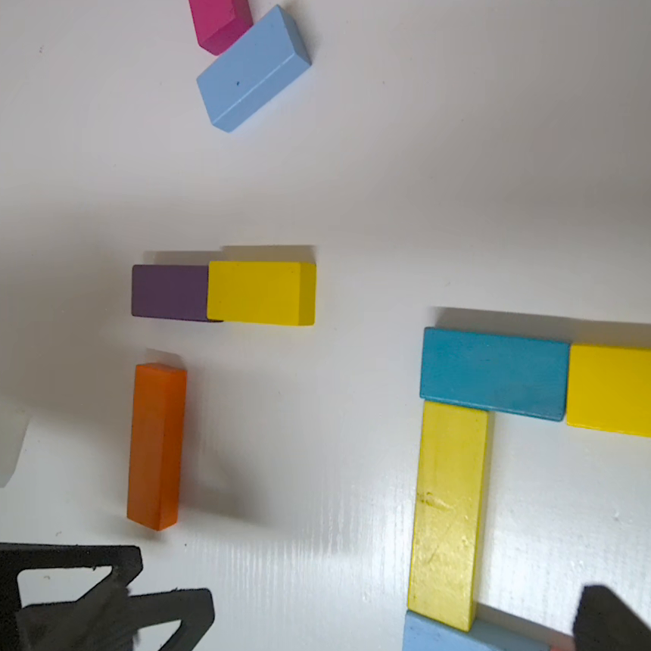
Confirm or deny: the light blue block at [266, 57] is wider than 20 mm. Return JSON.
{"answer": true}
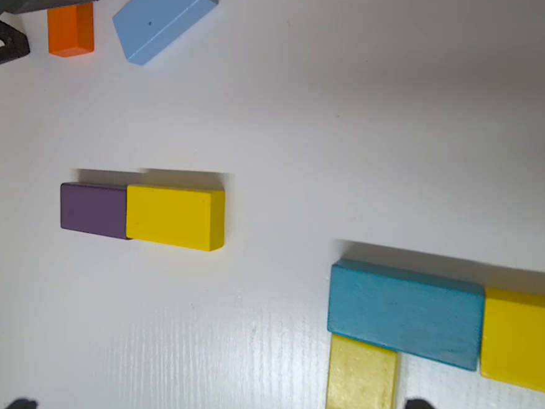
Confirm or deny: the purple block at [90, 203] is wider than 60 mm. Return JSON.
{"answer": false}
